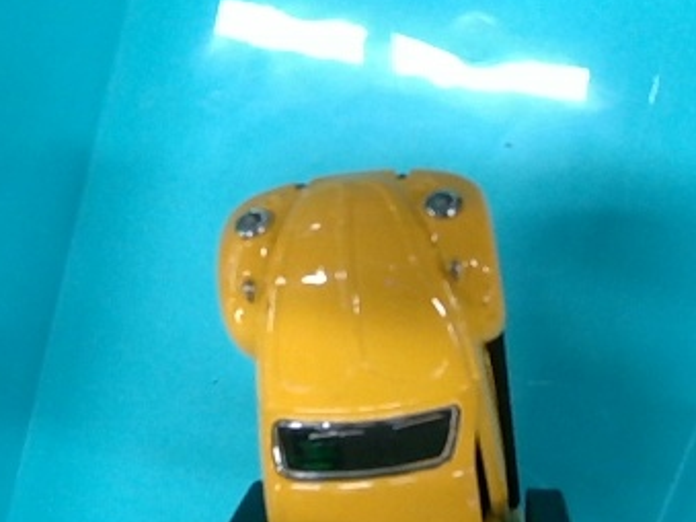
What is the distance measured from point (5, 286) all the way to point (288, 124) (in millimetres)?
101

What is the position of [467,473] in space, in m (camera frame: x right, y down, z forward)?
(0.019, 0.033, 0.123)

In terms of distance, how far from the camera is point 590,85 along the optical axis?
24.2 cm

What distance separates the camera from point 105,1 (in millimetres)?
259

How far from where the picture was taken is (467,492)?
0.124 m

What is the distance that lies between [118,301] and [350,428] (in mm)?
180

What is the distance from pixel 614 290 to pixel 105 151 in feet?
0.575

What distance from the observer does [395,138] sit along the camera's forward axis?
25.8 centimetres

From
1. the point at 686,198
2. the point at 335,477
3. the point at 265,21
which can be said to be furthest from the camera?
the point at 265,21

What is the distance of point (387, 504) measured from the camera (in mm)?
125

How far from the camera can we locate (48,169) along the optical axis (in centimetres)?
26.2

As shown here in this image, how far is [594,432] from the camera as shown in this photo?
0.848ft

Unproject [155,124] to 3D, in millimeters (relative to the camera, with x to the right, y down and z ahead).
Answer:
(-63, -45, 274)

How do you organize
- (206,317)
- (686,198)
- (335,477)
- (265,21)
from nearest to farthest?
(335,477), (686,198), (265,21), (206,317)

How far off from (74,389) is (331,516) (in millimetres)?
193

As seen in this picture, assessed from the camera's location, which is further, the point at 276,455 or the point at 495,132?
the point at 495,132

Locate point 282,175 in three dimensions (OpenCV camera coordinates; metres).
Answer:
(-0.021, -0.028, 0.268)

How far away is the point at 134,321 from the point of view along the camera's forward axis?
11.30 inches

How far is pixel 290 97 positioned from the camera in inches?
10.36

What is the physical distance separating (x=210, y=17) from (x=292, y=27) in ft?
0.089

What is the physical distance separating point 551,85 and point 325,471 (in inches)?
6.40

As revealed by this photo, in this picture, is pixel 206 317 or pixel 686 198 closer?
pixel 686 198

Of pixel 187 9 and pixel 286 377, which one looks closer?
pixel 286 377
